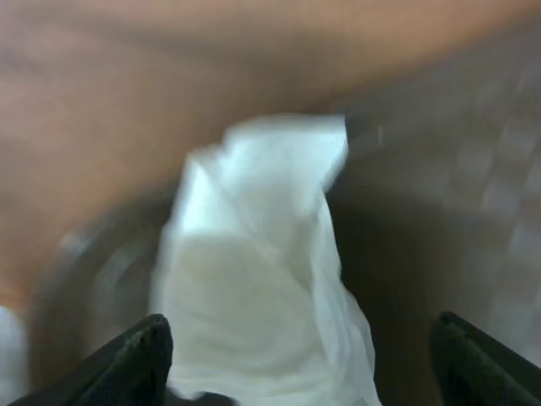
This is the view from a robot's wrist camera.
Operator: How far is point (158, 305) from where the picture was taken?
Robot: 15.1 cm
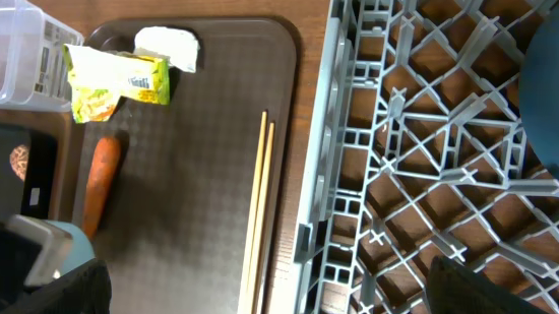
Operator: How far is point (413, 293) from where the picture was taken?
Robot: 30.8 cm
